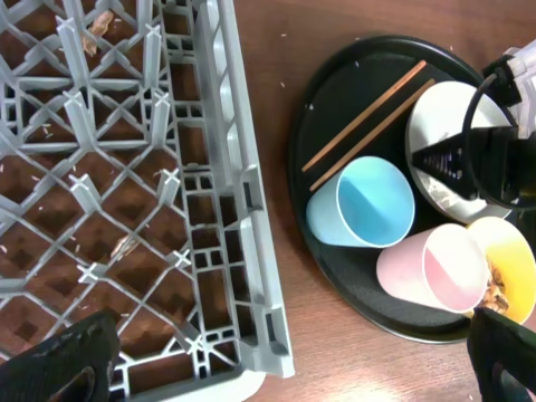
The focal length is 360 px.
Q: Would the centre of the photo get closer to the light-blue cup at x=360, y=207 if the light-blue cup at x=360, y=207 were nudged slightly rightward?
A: No.
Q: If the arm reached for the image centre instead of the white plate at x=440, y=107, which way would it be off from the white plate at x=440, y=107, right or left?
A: Left.
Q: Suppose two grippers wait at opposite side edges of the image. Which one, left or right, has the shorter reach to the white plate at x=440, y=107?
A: Right.
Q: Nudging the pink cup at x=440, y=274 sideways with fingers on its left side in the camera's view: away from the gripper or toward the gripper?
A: Away from the gripper.
